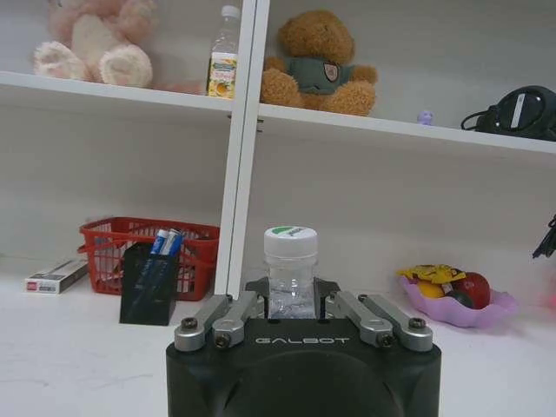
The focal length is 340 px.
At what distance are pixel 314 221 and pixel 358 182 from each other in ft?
0.431

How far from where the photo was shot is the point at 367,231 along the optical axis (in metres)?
0.780

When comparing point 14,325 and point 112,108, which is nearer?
point 14,325

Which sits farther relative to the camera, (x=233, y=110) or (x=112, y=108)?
(x=112, y=108)

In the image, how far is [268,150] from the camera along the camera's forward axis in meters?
0.746

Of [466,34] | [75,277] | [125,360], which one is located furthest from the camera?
[466,34]

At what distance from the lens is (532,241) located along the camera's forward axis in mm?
802

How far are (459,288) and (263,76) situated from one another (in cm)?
57.1

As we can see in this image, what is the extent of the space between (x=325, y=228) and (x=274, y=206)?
127mm

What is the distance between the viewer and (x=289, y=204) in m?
0.764

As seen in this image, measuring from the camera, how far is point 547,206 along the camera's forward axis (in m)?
0.794

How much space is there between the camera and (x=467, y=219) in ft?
2.586

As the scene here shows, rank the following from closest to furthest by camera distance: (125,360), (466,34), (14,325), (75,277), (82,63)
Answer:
1. (125,360)
2. (14,325)
3. (82,63)
4. (75,277)
5. (466,34)

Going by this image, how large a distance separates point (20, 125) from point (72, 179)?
153 millimetres

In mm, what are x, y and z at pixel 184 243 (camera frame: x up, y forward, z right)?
(-55, 579, -150)

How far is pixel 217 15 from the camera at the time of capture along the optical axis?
71.2 cm

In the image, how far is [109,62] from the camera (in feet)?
1.709

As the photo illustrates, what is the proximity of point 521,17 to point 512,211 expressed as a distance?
1.407 feet

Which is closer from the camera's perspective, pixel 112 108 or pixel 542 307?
pixel 112 108

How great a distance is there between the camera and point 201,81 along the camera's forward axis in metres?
0.667

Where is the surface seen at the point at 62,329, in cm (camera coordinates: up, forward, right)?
(-16.3, 46.5, -28.9)

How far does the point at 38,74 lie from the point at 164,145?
10.08 inches

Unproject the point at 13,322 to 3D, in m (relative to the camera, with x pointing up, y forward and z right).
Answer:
(-0.155, 0.469, -0.360)
